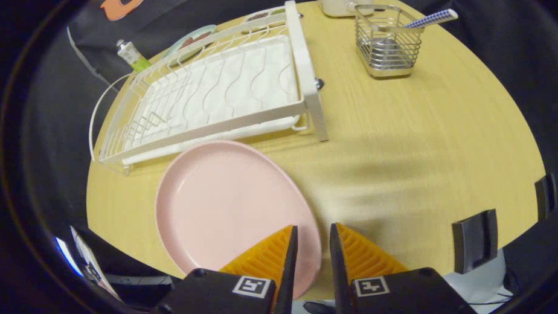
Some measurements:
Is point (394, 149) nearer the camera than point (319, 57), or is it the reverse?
point (394, 149)
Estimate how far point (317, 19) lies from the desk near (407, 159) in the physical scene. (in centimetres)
43.4 centimetres
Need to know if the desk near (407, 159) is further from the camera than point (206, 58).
no
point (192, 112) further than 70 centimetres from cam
no
